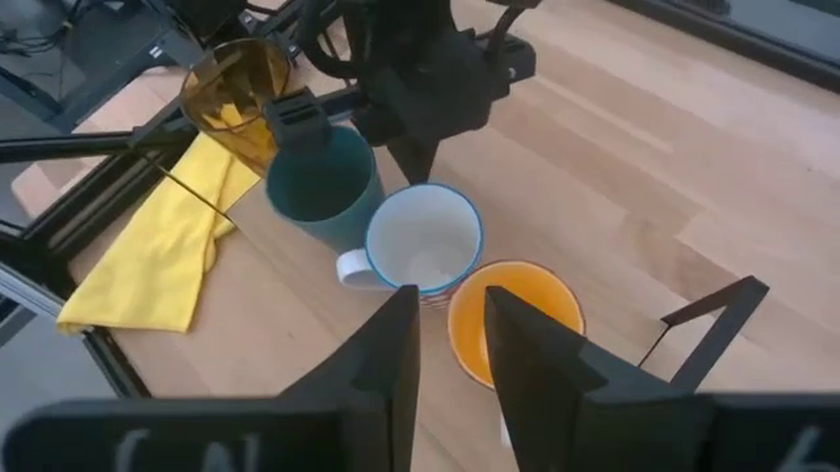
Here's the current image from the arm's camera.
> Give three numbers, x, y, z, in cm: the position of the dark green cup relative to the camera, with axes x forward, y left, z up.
[37.4, 8.4, 3.9]
